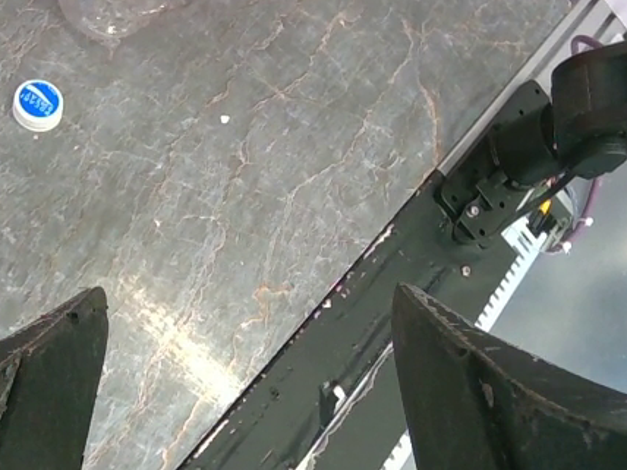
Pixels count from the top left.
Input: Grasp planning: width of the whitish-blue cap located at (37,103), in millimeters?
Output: 31 millimeters
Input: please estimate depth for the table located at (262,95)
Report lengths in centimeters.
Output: 45.2 centimeters
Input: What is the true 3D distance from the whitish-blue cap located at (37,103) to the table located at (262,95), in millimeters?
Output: 171 millimeters
